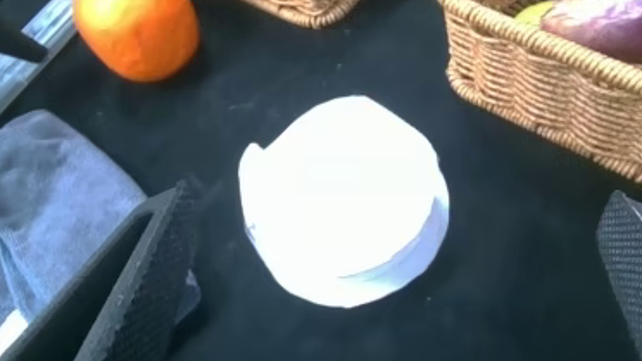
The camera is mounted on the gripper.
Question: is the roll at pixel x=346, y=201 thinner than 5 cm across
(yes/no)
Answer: no

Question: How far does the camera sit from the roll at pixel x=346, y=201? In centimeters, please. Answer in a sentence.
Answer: The estimated depth of the roll at pixel x=346, y=201 from the camera is 27 cm.

